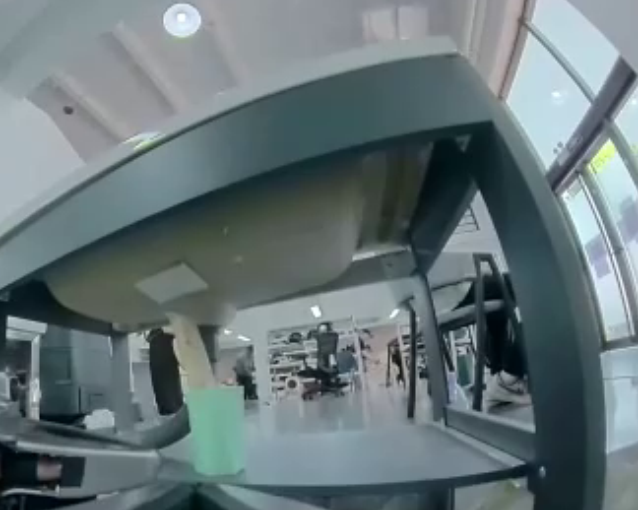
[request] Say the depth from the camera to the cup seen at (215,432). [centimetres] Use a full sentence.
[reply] Along the camera's viewing axis, the cup seen at (215,432) is 24.8 centimeters out.
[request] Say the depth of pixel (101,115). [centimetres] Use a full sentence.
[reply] Along the camera's viewing axis, pixel (101,115) is 518.2 centimeters out.
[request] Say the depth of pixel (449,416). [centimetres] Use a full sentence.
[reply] Along the camera's viewing axis, pixel (449,416) is 41.9 centimeters out.
